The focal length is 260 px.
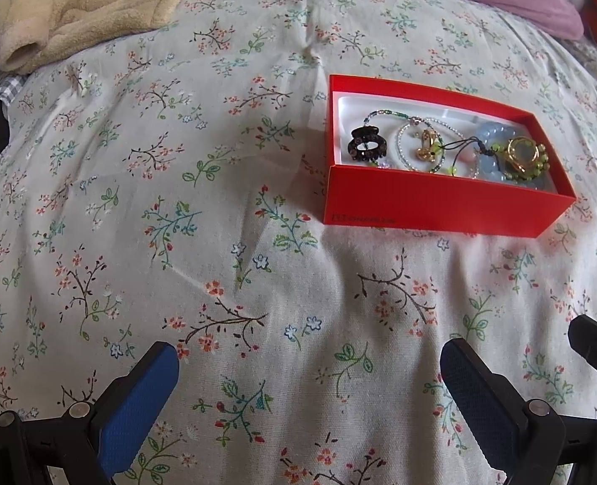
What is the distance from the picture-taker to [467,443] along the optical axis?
13.1 cm

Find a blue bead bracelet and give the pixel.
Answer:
[490,135]

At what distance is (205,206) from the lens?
0.673 feet

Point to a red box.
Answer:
(437, 205)

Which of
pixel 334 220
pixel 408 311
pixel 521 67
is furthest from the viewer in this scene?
pixel 521 67

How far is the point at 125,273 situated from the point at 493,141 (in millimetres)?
281

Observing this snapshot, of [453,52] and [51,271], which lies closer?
[51,271]

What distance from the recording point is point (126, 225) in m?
0.20

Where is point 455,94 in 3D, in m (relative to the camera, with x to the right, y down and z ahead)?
(0.119, -0.114, 0.195)

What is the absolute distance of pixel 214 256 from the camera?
189 mm

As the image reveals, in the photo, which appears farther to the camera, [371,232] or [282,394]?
[371,232]

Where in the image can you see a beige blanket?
[80,3]

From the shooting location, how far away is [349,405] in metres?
0.15

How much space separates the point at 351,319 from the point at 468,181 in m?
0.10

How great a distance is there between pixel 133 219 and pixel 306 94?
7.16 inches

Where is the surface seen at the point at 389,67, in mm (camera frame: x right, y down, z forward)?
(97, -191, 285)

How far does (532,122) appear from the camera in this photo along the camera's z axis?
192mm

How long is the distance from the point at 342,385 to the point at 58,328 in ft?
0.65

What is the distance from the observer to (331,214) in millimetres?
194

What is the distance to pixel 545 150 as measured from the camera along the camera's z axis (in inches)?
6.95
